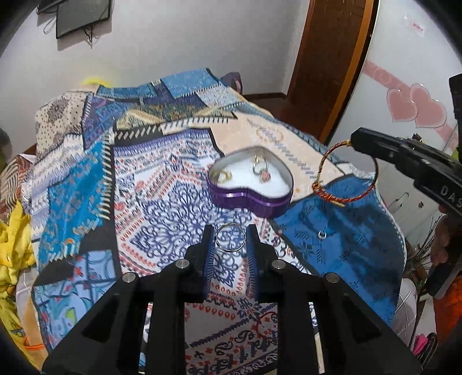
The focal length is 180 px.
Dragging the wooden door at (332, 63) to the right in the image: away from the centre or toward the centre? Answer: away from the centre
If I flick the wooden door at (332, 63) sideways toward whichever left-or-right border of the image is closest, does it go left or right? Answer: right
